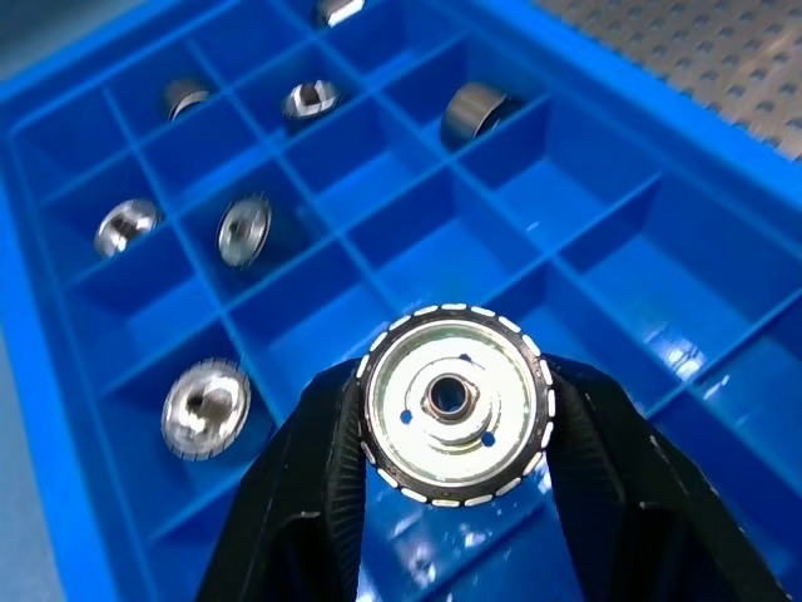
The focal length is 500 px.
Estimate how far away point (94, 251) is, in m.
0.22
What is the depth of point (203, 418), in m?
0.16
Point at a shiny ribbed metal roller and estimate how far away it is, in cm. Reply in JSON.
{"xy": [455, 383], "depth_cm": 9.5}
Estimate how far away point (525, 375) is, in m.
0.09
